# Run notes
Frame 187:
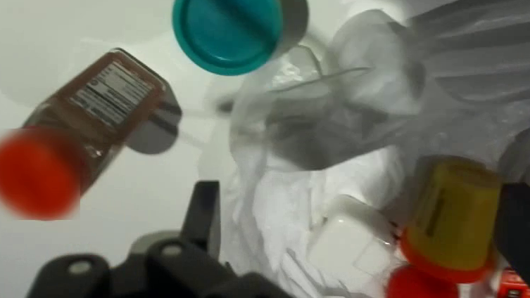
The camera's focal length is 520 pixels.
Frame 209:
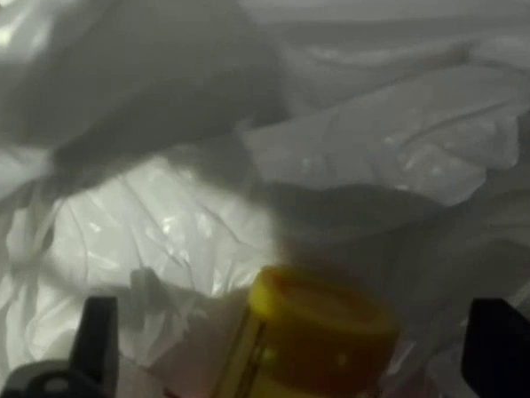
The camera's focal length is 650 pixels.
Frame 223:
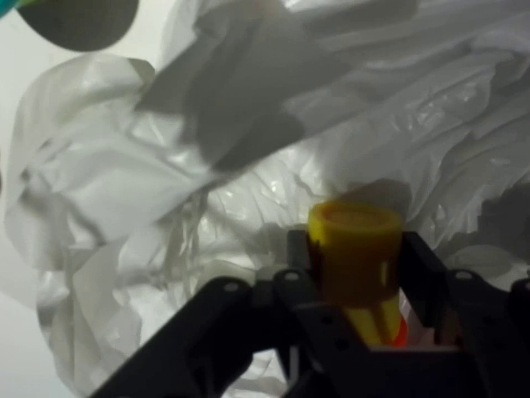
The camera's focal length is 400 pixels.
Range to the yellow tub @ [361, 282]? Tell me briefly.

Around 15.1 cm.

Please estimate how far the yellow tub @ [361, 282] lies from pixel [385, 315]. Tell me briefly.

About 1.7 cm apart.

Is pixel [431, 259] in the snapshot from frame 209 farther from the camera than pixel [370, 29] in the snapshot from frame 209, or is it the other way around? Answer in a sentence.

Pixel [431, 259] in the snapshot from frame 209, it's more distant.

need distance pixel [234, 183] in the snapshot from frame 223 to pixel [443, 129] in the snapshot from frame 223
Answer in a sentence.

The distance is about 8.9 cm.

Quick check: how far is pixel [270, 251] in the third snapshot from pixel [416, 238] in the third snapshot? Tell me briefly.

About 6.6 cm.

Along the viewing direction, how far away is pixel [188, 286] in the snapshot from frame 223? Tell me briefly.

Maybe 19.3 cm.

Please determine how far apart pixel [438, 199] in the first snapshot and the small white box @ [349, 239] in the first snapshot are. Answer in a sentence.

I'd say 7.0 cm.

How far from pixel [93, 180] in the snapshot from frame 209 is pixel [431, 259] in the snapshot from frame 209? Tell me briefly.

9.2 cm or so.

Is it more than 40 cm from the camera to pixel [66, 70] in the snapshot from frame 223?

no

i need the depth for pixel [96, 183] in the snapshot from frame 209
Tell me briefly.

Maybe 17.1 cm.

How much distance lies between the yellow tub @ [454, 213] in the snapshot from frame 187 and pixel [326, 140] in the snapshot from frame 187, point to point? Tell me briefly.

~9.1 cm

